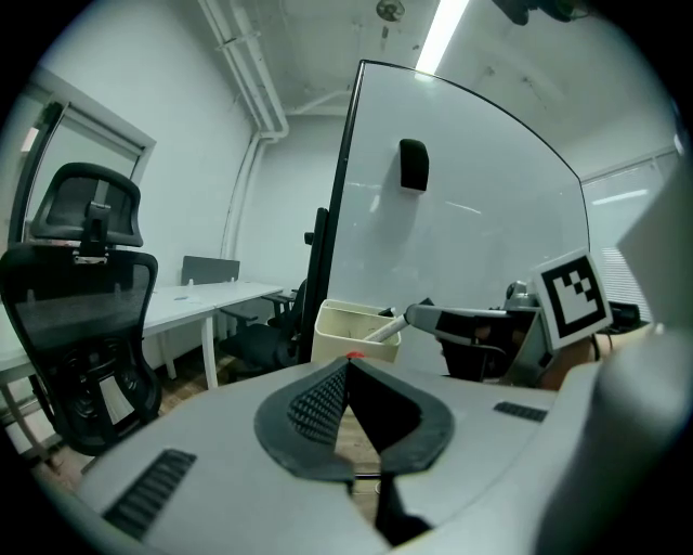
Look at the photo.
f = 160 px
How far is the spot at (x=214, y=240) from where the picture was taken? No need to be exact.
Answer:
151 cm.
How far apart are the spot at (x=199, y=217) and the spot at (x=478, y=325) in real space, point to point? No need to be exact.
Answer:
201 cm.
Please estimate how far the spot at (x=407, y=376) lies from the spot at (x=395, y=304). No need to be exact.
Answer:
24 cm.
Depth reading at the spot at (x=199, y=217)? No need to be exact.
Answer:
123 cm.
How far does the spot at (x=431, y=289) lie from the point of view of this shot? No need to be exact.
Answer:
30 cm.
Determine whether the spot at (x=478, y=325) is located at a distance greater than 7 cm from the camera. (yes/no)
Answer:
Yes.
